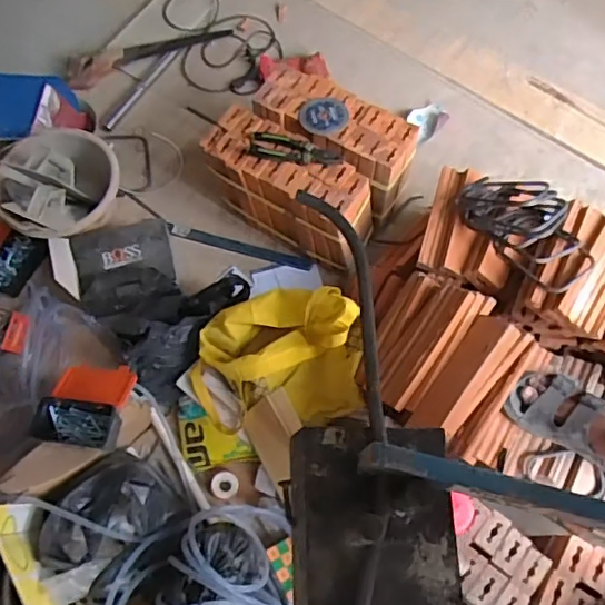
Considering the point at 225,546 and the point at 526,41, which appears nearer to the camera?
the point at 225,546

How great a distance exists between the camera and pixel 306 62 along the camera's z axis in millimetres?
1546

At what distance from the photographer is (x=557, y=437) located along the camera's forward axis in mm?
1055

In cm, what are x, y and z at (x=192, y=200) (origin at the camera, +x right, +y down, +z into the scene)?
(-25.3, -23.5, 144.3)

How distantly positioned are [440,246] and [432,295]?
4.03 inches

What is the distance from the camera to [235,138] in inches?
49.68

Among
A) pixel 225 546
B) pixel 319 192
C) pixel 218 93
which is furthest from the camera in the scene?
pixel 218 93

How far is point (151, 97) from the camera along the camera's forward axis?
1573 millimetres

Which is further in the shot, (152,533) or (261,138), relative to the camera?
(261,138)

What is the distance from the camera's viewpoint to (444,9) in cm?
168.3

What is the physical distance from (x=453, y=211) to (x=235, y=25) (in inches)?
34.72

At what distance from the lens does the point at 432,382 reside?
1.046 metres

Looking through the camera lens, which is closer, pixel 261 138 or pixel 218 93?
pixel 261 138

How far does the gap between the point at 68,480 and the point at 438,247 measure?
77.6cm

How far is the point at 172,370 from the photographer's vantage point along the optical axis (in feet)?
4.147

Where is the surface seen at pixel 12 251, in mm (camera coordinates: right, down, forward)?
(-632, -110, 1365)

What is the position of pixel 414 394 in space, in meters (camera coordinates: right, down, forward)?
(0.188, 0.154, 1.050)

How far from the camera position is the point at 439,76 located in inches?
63.17

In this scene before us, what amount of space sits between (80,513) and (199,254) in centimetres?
61.7

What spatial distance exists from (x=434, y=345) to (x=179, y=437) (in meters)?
0.547

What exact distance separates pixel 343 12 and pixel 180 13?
43.1cm

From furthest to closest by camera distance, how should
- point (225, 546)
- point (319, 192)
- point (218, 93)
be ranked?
point (218, 93)
point (319, 192)
point (225, 546)

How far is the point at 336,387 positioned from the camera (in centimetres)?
116.4
